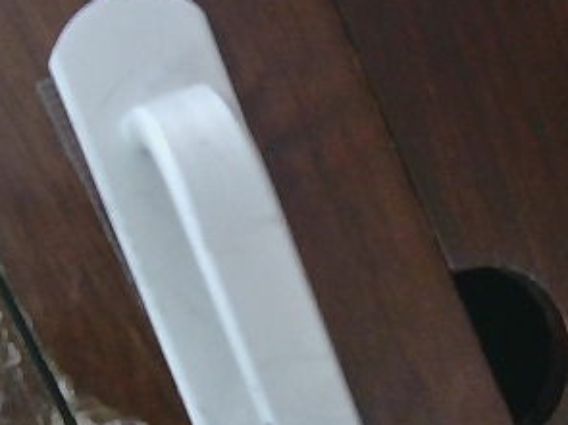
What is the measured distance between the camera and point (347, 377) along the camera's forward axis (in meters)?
0.18

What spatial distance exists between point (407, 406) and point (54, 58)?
3.75 inches

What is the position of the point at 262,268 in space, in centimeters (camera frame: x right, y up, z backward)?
(-0.3, -0.9, -13.7)

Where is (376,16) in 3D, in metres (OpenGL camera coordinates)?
(0.018, 0.039, -0.181)

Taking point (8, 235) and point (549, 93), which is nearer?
point (8, 235)

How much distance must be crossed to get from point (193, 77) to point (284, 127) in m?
0.02

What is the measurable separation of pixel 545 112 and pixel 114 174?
0.09 m

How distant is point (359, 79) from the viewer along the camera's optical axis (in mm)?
179

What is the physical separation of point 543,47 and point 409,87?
30 mm

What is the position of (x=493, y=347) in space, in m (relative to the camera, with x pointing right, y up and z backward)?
(0.044, -0.028, -0.189)

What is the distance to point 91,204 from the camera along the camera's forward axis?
0.544ft

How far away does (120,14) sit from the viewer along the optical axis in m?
0.16

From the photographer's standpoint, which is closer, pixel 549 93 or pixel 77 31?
pixel 77 31

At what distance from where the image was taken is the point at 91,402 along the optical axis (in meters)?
0.17

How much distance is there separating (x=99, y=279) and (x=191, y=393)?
2.8 cm

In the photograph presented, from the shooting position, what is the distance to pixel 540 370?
0.626ft

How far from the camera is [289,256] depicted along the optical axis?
13.9 cm

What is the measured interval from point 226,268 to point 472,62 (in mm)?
79

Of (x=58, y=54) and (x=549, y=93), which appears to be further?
(x=549, y=93)

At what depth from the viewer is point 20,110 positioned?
0.16 m

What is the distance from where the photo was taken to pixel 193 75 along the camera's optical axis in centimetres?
16.3
